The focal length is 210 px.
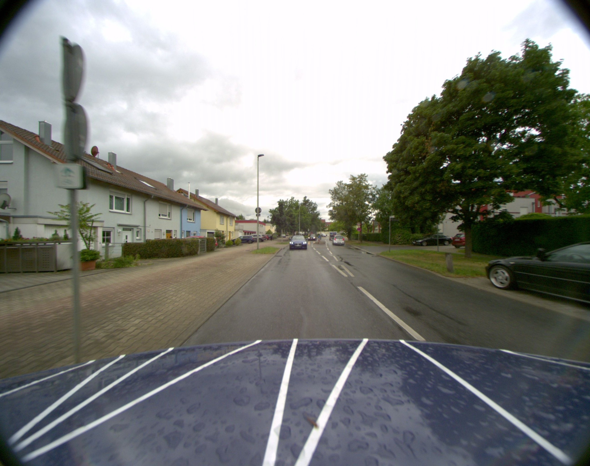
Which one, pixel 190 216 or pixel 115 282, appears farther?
pixel 190 216

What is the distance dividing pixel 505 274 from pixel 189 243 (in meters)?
14.5

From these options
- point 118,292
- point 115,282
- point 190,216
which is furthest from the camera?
point 190,216

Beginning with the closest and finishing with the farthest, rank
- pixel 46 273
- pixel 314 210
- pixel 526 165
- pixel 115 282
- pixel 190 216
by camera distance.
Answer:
pixel 115 282, pixel 46 273, pixel 526 165, pixel 190 216, pixel 314 210

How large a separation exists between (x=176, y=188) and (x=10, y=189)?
15762 millimetres

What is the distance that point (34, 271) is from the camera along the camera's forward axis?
27.0ft

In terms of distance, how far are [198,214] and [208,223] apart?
6.32m

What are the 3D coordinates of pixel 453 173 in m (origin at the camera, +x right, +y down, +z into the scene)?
(6.92, -2.69, 9.09)

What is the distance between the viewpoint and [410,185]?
1133cm

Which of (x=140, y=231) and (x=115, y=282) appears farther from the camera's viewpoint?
(x=140, y=231)

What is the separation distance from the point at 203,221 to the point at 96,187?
20053 millimetres

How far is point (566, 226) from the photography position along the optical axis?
10077mm

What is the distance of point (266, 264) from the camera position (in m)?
11.3

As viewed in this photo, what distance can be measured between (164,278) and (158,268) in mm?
2446

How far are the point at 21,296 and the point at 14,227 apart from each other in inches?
297

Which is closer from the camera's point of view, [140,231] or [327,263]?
[327,263]

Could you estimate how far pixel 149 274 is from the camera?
816 cm

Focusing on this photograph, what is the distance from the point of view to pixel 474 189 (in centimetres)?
1096

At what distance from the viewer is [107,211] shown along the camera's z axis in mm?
14157

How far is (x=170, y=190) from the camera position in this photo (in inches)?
1023

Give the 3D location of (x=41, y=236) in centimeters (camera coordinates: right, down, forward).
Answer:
(-1211, 5, 985)

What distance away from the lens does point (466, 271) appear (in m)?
7.95

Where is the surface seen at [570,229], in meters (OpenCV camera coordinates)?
(13.14, -0.28, 9.95)
